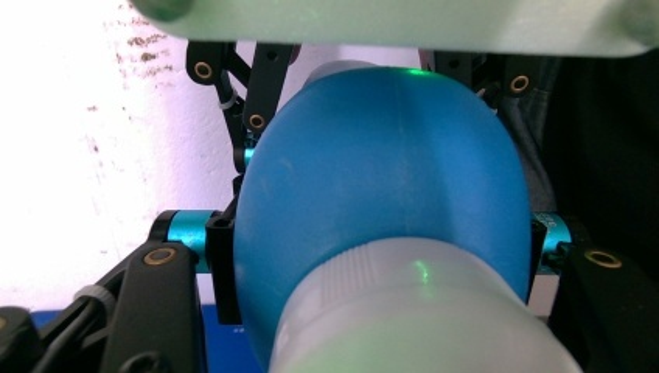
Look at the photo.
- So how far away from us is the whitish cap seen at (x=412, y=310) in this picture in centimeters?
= 5.3
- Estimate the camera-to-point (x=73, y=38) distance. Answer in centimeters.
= 24.1
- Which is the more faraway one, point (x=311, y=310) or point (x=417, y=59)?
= point (x=417, y=59)
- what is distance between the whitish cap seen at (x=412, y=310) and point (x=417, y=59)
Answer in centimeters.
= 24.9
